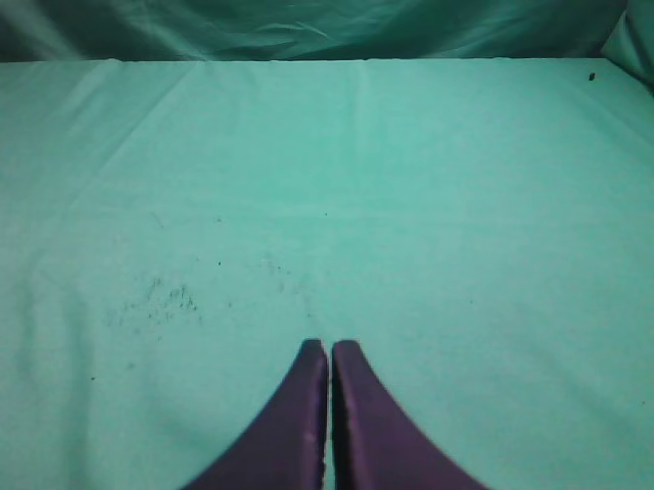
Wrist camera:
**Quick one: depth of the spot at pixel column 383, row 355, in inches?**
The spot at pixel column 383, row 355 sits about 11.4 in away.

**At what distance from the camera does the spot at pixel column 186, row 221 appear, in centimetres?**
Depth: 40.5 cm.

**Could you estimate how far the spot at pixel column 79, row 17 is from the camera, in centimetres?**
That's 73.3 cm.

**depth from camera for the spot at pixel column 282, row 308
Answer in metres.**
About 0.322 m from the camera.

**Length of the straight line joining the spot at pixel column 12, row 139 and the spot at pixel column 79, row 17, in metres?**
roughly 0.285 m

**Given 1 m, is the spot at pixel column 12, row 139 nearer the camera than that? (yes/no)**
Yes

